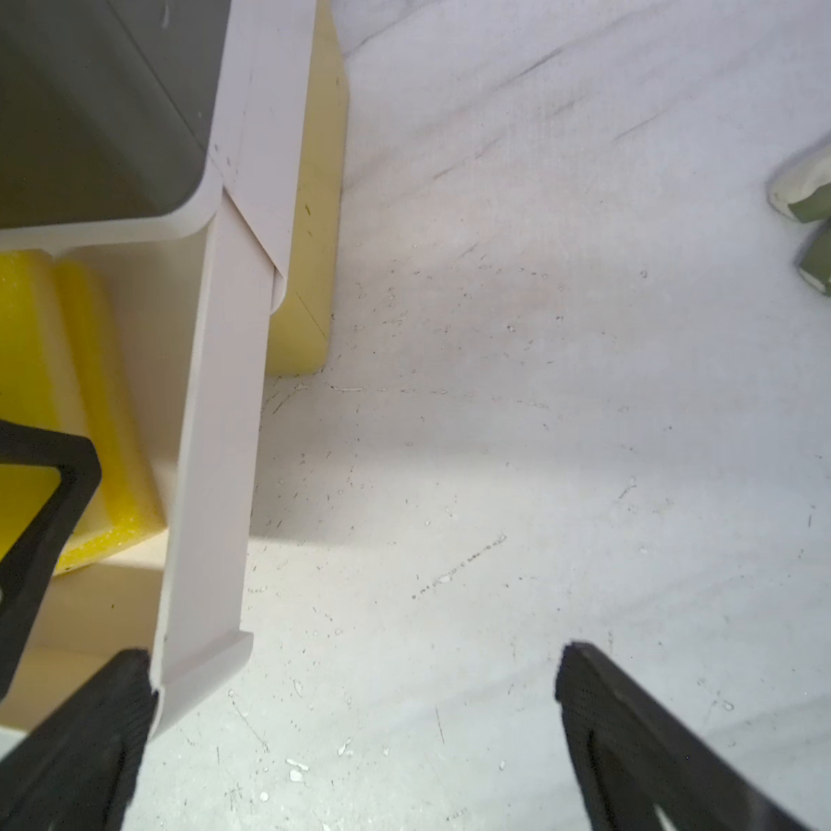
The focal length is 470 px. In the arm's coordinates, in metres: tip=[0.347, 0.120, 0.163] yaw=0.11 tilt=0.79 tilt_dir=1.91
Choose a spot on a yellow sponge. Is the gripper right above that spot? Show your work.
Yellow sponge: at (0, 341)
Spot straight below the gripper: (415, 606)
Error right in the picture ≈ -0.140 m
Error up in the picture ≈ 0.091 m
Picture right, in the arm's axes = (cos(yaw), sin(yaw)) = (cos(0.11), sin(0.11)) = (0.994, 0.110)
Picture up, in the arm's axes = (-sin(yaw), cos(yaw)) = (-0.110, 0.994)
Move = error right × picture right + error up × picture up = -0.140 × (0.994, 0.110) + 0.091 × (-0.110, 0.994) = (-0.149, 0.075) m
Goal = tip + move = (0.347, 0.120) + (-0.149, 0.075) = (0.198, 0.195) m
Length of the move = √((-0.149)² + 0.075²) = 0.167 m
Lined up (within 0.02 m)? 0.167 ≥ 0.02, so no
